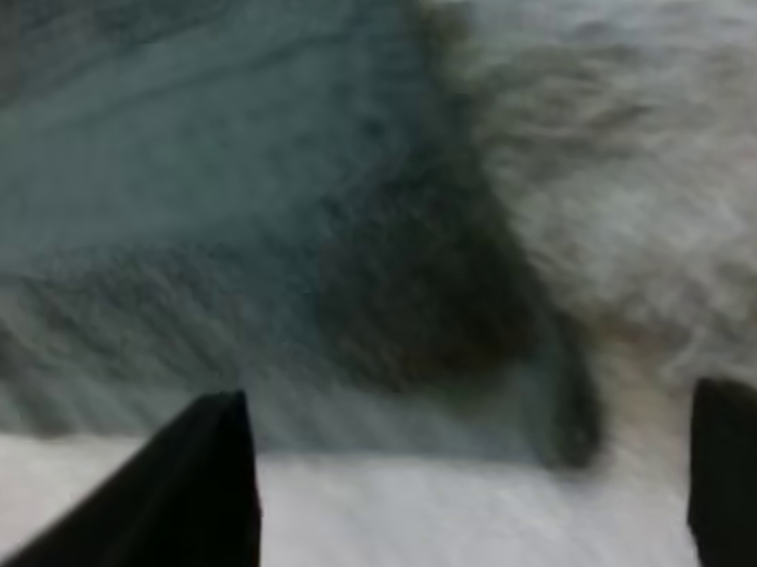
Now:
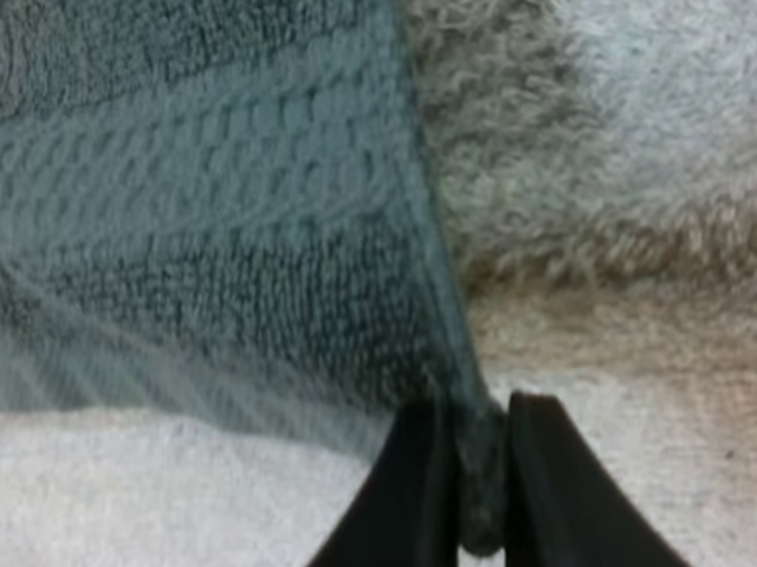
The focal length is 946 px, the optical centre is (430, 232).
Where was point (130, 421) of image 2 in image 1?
hidden
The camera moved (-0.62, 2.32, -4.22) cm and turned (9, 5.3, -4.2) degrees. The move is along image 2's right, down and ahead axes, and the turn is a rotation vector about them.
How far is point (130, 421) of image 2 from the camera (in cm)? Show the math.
Same point in image 1: hidden, so can't triangulate
Depth by eye: about 18.4 cm
